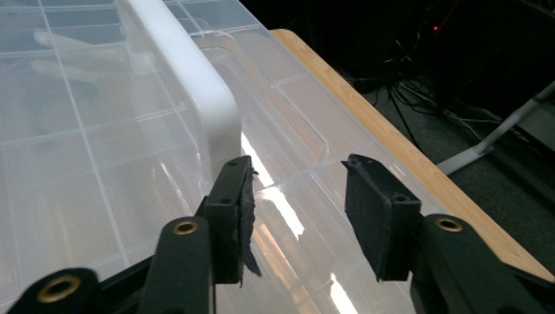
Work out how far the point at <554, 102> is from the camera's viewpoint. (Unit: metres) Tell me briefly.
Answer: Looks like 1.231 m.
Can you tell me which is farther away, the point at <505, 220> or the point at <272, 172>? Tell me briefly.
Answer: The point at <505, 220>, it's more distant.
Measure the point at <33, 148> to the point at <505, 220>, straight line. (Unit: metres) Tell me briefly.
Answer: I get 1.638 m.
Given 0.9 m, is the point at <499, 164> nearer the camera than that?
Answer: no
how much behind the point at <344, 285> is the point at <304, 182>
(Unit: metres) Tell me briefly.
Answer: Around 0.069 m, I think.
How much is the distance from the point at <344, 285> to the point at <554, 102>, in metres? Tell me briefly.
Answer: About 1.525 m.
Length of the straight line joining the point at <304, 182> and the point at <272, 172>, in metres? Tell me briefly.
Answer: Looks like 0.041 m.
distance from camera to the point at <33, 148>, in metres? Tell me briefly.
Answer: Roughly 0.289 m.
